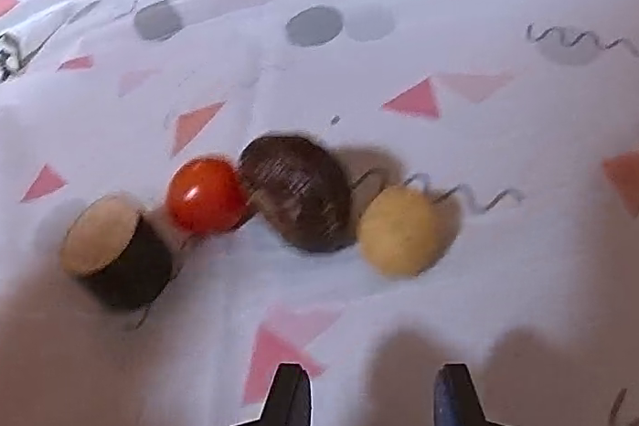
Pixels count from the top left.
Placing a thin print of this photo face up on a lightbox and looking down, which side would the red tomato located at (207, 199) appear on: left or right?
left

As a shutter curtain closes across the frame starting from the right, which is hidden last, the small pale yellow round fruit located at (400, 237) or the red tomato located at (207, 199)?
the red tomato

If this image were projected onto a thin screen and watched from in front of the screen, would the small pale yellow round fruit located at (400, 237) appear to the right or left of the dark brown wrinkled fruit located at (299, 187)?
right

